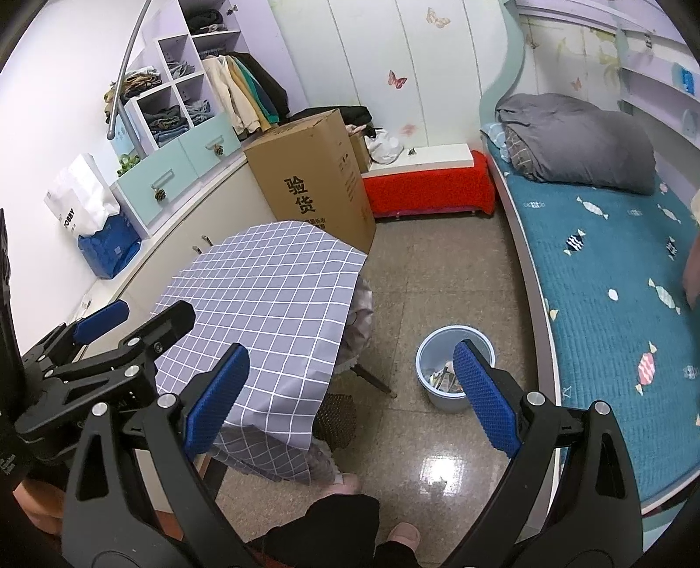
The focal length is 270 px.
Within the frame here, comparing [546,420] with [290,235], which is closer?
[546,420]

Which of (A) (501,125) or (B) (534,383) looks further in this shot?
(A) (501,125)

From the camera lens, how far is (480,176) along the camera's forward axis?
1.347 m

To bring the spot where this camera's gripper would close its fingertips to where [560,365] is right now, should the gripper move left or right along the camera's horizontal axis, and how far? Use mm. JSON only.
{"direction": "right", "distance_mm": 493}

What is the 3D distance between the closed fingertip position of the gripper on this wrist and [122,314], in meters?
0.190

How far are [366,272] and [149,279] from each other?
1.095 metres

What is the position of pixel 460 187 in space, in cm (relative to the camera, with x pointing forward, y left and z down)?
(143.5, -62.9, -47.6)

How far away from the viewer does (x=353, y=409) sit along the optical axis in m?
0.733

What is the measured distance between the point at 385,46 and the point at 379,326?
161.5 cm

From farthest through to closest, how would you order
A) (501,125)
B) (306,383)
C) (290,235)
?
(501,125)
(290,235)
(306,383)

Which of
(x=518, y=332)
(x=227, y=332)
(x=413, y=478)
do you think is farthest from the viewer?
(x=518, y=332)

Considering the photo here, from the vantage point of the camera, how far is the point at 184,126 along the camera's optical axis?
97.6 cm

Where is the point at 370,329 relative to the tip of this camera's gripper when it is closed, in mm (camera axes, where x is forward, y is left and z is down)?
(420, -37, 87)

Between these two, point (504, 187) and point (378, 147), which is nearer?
point (504, 187)

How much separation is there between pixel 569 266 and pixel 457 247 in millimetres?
823

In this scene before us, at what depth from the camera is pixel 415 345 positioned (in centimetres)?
109.6

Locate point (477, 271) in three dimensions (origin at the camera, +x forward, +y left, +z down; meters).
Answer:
(1.281, -0.643, 0.009)

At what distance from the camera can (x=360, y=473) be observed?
0.761 metres

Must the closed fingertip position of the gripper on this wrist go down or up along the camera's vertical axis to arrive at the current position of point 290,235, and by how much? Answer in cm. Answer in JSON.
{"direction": "up", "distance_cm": 11.8}

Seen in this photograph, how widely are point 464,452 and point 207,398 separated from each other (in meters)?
0.975

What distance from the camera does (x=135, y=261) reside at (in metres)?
0.768

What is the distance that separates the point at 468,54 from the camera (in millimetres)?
1110

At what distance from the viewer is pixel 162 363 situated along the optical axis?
44.5cm

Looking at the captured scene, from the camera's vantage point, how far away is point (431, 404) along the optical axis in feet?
2.910

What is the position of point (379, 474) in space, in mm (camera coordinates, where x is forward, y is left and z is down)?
(744, -97, 721)

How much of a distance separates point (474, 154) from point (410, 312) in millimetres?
1083

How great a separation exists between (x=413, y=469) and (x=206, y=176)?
1533 millimetres
